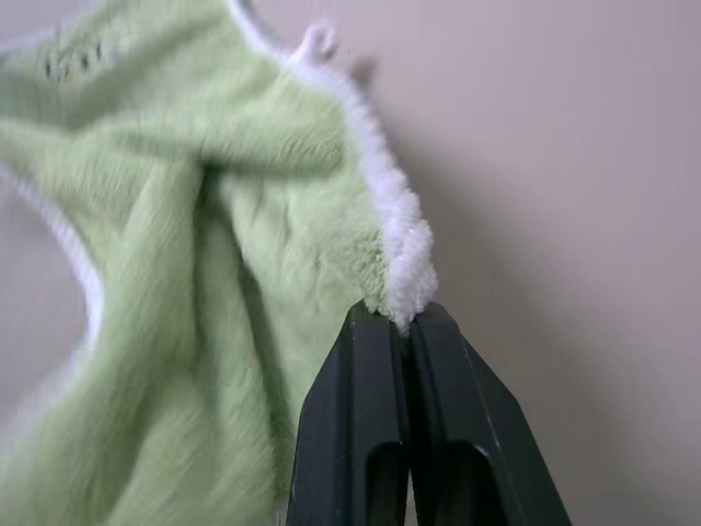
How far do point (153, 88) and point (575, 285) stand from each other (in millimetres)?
210

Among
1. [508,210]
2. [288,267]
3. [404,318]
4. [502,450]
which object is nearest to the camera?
[502,450]

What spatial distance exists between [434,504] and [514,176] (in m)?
0.140

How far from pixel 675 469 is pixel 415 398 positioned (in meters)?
0.099

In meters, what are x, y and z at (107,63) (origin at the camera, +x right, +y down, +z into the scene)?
(-0.125, -0.106, 0.225)

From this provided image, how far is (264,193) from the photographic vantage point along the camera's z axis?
0.144 m

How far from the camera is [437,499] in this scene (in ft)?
0.210

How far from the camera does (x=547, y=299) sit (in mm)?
147

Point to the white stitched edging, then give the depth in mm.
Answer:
(403,258), 84 mm

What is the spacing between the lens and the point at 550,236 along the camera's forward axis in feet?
0.516

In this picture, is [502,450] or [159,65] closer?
[502,450]

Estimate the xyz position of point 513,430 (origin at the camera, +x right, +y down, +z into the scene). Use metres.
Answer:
(0.024, 0.024, 0.062)

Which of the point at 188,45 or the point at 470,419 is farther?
the point at 188,45

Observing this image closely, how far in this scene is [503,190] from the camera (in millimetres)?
170

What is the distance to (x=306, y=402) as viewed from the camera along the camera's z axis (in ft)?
0.220

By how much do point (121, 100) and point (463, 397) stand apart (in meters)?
0.223

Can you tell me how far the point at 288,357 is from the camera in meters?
0.113

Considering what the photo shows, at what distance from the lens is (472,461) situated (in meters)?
0.060
